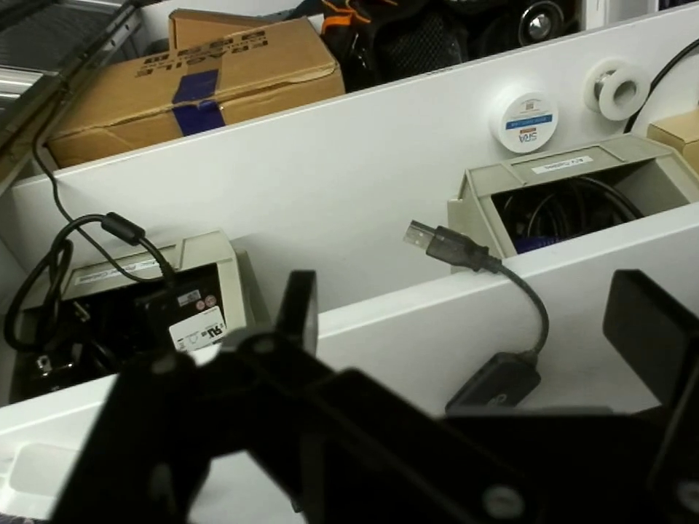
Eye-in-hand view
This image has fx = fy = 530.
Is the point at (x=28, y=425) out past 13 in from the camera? No
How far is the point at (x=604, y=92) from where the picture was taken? Depth: 53.6 cm.
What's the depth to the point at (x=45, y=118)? The point at (x=45, y=118) sits about 59.3 cm away.
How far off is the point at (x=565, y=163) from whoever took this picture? Its depth is about 54.0 cm.
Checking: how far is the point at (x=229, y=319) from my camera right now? Estimated at 42.7 cm.
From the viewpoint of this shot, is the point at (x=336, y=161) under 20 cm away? No
